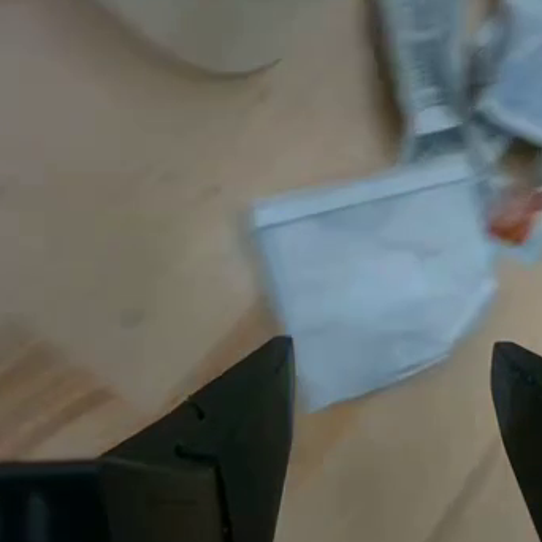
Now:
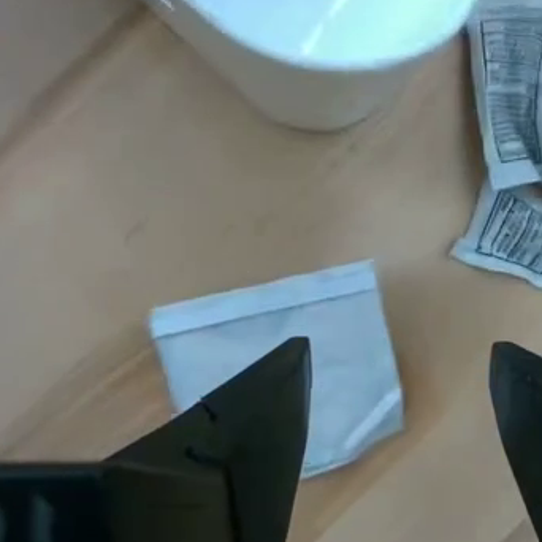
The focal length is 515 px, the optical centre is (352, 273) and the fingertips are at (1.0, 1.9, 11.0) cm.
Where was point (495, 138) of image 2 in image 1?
[412, 83]
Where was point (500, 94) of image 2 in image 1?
[415, 38]
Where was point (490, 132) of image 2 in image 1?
[407, 76]
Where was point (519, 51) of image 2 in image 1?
out of view
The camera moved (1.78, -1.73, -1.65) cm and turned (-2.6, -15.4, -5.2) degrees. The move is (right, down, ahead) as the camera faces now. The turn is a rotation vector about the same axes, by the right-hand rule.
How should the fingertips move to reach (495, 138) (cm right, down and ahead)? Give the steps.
Match in image 1: (412, 83)
Lens distortion: small
Corrected for the turn = (412, 83) rotated by (2.6, 15.4, 5.2) degrees = (584, 53)
Shift in x = 584 - 495 = 89 px
Pixels from centre = 584 - 352 = 232 px
Depth = (focal length × move right - pixels from centre × move ahead) / shift = (515 × 1.78 - 232 × (-1.65)) / 89 = (916.7 - (-382.8)) / 89 = 1299.5 / 89 = 14.6 cm
Right of the camera = (x - centre x) × depth / focal length = (495 - 352) × 14.6 / 515 = 4.1 cm
Down from the camera = (y - centre y) × depth / focal length = (138 - 273) × 14.6 / 515 = -3.8 cm
Offset = (right, down, depth) - fingertips = (4.1, -3.8, 14.6) - (1.0, 1.9, 11.0) = (3.1, -5.7, 3.6) cm
Between the fingers? no
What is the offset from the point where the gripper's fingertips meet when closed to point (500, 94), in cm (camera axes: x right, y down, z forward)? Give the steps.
Match in image 1: (415, 38)
Lens distortion: small
Corrected for the turn = (415, 38) rotated by (2.6, 15.4, 5.2) degrees = (593, 3)
Shift in x = 593 - 500 = 93 px
Pixels from centre = 593 - 352 = 241 px
Depth = (focal length × move right - pixels from centre × move ahead) / shift = (515 × 1.78 - 241 × (-1.65)) / 93 = (916.7 - (-397.65)) / 93 = 1314.35 / 93 = 14.1 cm
Right of the camera = (x - centre x) × depth / focal length = (500 - 352) × 14.1 / 515 = 4.1 cm
Down from the camera = (y - centre y) × depth / focal length = (94 - 273) × 14.1 / 515 = -4.9 cm
Offset = (right, down, depth) - fingertips = (4.1, -4.9, 14.1) - (1.0, 1.9, 11.0) = (3.1, -6.8, 3.1) cm
Between the fingers? no
